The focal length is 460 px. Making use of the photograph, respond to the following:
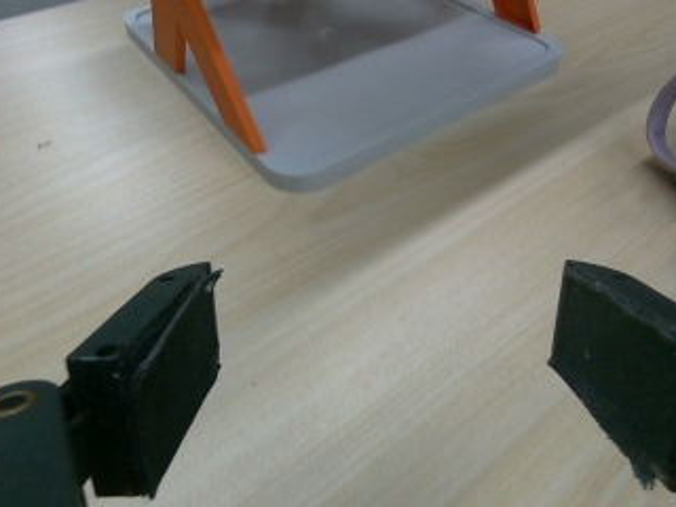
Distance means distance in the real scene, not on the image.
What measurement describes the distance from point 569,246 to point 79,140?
27.8 cm

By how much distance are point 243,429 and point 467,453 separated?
0.08 meters

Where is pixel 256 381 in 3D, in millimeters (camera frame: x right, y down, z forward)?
(-30, 48, 173)

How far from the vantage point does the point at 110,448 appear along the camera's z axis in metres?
0.06

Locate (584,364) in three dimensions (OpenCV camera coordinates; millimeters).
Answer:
(41, 18, 74)

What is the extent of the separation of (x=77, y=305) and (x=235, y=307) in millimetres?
68

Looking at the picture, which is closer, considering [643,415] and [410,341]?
[643,415]

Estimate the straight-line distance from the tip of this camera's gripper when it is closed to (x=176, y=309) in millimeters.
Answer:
53

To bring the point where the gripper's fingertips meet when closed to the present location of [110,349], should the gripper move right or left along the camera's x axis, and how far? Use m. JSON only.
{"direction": "left", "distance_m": 0.045}

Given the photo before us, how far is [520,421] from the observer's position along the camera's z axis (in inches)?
6.31

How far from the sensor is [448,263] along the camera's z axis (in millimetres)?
209

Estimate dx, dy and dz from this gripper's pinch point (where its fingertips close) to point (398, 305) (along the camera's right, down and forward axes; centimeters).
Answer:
(1.3, 1.4, 8.1)

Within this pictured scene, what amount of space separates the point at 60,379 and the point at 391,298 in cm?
13.3

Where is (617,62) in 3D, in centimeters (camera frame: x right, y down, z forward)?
(21.5, -14.7, 34.3)

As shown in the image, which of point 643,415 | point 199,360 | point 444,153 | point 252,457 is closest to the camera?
point 643,415

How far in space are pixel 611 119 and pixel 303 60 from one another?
0.692ft

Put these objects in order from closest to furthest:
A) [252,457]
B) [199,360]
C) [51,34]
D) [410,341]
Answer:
[199,360] → [252,457] → [410,341] → [51,34]

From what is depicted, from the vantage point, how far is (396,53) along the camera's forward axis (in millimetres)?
335

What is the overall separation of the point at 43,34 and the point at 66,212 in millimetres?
223

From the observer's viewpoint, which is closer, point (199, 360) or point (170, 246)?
point (199, 360)

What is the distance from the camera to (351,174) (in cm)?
25.0

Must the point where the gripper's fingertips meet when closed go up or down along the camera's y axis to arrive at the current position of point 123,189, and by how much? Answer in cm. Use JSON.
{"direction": "up", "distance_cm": 4.2}

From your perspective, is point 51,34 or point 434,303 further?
point 51,34

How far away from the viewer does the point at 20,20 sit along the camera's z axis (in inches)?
15.14

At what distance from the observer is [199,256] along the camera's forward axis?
0.21 m

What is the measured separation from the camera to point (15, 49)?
352mm

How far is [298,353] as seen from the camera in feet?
0.59
